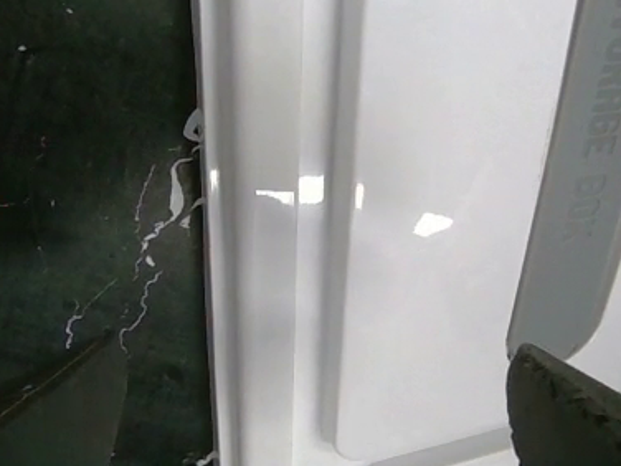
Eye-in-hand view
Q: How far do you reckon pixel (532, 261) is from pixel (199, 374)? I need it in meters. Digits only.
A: 0.113
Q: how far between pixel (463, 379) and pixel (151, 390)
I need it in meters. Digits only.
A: 0.106
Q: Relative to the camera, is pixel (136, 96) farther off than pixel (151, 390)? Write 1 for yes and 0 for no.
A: 0
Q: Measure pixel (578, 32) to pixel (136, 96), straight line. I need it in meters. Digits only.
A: 0.123
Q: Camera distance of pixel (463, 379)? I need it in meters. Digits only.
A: 0.243
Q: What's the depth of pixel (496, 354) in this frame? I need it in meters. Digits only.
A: 0.244
